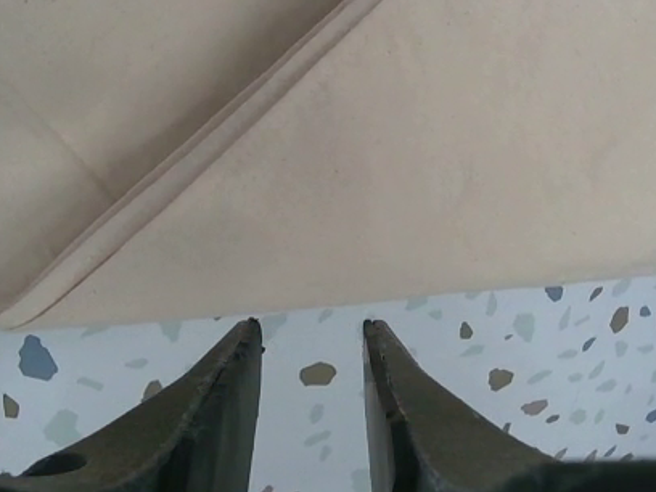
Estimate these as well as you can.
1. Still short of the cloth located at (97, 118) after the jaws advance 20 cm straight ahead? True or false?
False.
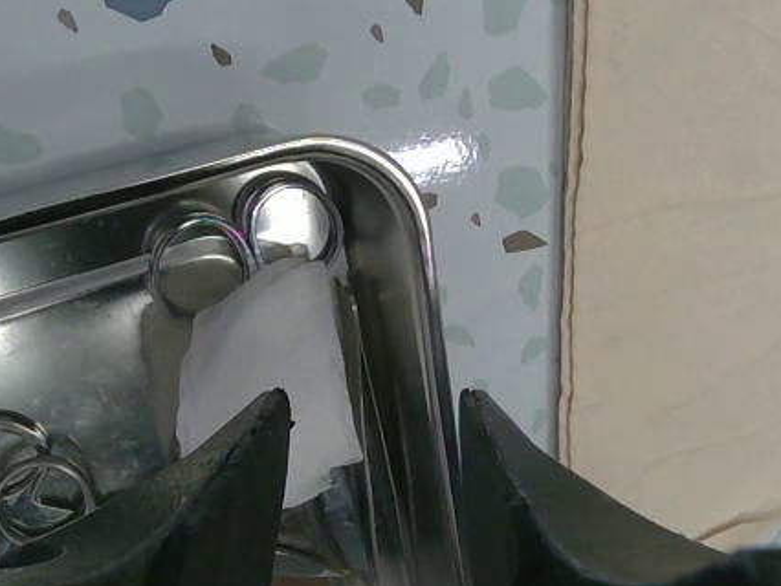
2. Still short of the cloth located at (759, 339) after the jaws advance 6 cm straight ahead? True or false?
True.
